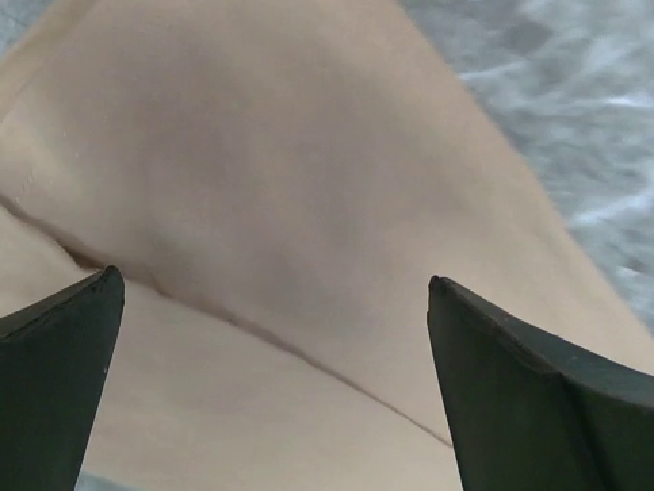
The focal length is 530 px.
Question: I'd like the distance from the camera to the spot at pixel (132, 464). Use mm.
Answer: 235mm

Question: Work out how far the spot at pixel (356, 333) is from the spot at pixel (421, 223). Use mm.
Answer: 58mm

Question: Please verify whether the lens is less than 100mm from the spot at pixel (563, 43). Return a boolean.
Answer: false

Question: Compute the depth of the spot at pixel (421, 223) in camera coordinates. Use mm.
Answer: 229mm

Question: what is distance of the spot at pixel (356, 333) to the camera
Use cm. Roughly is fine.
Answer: 24cm

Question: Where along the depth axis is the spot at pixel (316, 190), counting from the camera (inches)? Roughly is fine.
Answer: 8in

